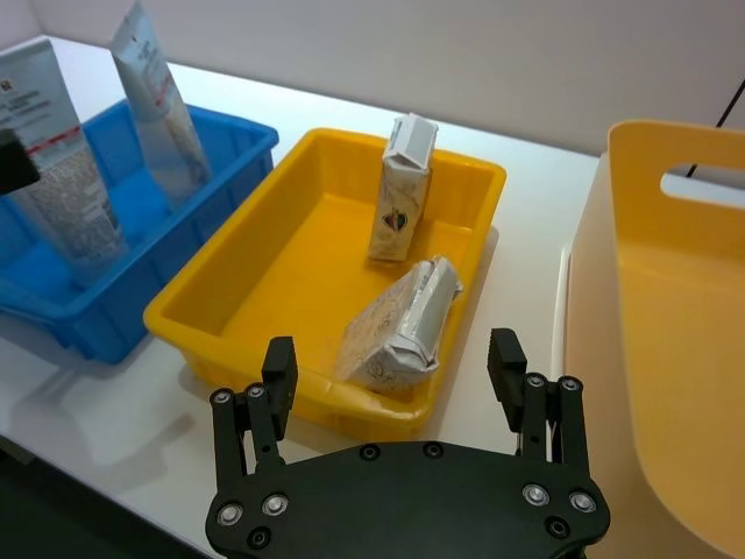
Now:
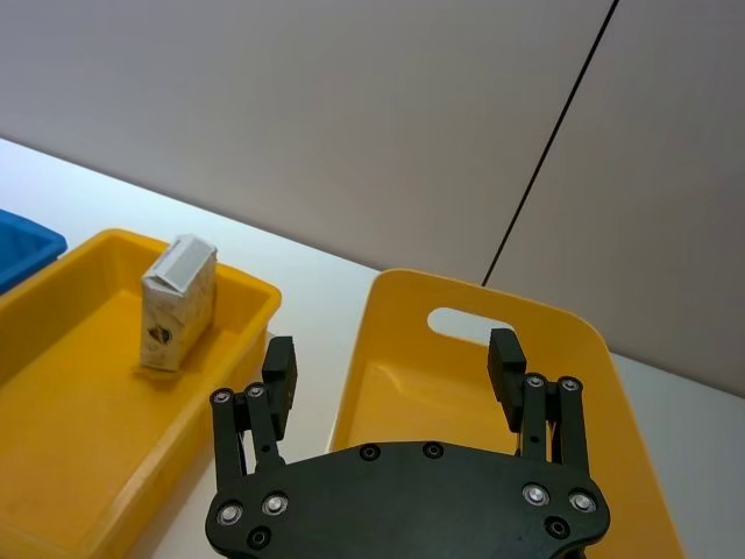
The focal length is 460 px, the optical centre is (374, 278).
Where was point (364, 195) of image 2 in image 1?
[562, 66]
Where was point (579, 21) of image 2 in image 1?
out of view
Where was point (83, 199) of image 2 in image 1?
[269, 119]
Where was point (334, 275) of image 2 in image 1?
[529, 163]
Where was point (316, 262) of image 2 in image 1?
[506, 152]
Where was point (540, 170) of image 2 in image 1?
out of view
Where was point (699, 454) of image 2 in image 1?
out of view
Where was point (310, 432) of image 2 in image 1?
[548, 313]
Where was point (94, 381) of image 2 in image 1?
[331, 273]
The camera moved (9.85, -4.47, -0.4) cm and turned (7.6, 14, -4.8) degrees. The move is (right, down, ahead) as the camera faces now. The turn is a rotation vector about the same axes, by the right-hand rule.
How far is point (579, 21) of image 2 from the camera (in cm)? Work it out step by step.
Match in image 1: out of view, so can't triangulate
Depth ~ 38.7 cm
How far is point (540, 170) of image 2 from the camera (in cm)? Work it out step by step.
Match in image 1: out of view, so can't triangulate
Depth ~ 46.6 cm
